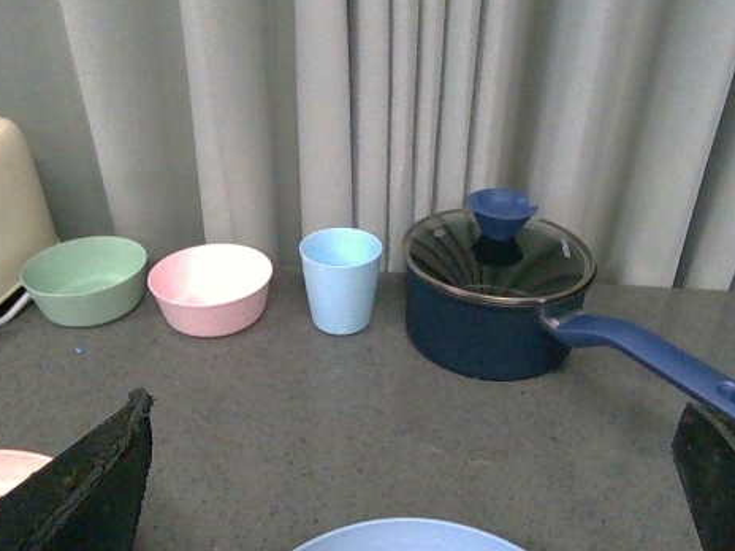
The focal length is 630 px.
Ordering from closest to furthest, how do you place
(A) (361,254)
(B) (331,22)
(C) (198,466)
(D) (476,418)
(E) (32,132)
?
1. (C) (198,466)
2. (D) (476,418)
3. (B) (331,22)
4. (A) (361,254)
5. (E) (32,132)

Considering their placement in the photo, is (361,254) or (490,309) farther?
(361,254)

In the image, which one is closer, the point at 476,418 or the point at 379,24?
the point at 476,418

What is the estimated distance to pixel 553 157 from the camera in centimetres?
63.7

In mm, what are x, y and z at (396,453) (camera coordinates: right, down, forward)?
(22, 132, 468)

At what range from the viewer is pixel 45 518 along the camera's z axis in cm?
7.1

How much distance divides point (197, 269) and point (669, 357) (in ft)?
1.487

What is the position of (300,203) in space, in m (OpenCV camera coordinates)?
(-0.074, -0.079, 0.695)

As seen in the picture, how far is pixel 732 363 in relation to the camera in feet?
1.900

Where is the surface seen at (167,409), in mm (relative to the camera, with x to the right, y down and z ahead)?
(-162, 108, 504)

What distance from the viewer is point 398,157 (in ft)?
2.041

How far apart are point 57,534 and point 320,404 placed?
0.448 meters

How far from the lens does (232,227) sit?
0.680 metres

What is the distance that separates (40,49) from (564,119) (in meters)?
0.528

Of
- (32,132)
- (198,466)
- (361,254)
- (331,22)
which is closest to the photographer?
(198,466)

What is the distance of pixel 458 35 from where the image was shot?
55.9 cm

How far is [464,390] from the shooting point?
0.533 metres

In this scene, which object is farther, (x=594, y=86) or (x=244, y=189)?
(x=244, y=189)

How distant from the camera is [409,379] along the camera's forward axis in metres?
0.544

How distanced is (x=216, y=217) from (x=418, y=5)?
29.9cm

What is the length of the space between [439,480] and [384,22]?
0.387 meters

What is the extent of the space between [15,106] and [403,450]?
0.536 metres

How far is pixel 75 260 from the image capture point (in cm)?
66.5
